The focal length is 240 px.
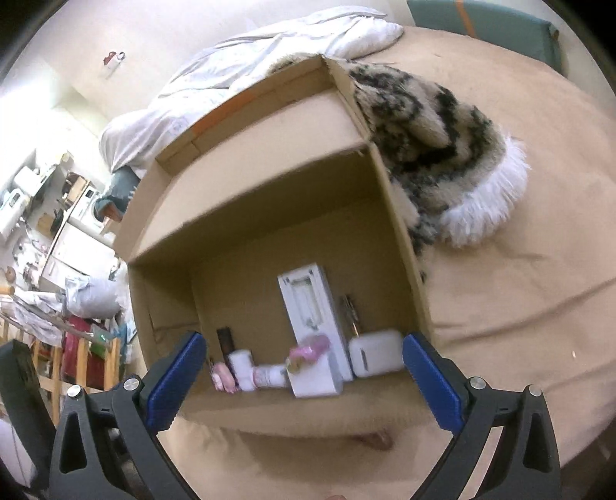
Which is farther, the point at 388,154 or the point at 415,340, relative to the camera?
the point at 388,154

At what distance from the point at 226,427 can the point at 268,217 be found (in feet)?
0.654

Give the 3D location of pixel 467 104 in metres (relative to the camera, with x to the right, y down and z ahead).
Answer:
(0.180, -0.182, 0.171)

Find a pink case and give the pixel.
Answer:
[223, 377]

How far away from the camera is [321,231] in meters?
0.246

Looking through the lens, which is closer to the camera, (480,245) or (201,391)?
(480,245)

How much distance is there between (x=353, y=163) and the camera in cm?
14.8

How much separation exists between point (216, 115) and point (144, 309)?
265 millimetres

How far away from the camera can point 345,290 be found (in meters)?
0.234

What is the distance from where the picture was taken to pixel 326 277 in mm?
242

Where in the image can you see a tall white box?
[312,303]

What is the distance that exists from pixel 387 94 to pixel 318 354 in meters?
0.261

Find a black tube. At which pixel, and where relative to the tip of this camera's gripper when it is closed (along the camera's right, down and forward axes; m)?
[224,340], offset (-0.106, 0.057, 0.149)

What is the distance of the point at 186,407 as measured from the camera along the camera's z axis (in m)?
0.215

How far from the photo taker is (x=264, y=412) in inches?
7.45

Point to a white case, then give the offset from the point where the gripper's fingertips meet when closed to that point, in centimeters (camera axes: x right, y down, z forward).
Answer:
(375, 357), offset (6.4, 5.0, 7.5)

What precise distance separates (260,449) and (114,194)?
0.618m

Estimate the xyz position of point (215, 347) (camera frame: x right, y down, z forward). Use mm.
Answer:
(-124, 110, 294)

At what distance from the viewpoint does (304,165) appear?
14.4 centimetres

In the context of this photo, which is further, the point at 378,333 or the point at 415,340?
the point at 378,333

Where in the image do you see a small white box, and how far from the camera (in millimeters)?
(316, 378), 195 millimeters

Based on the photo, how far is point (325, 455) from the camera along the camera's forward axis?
188 millimetres

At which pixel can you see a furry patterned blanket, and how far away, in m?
(439, 142), 0.202 m
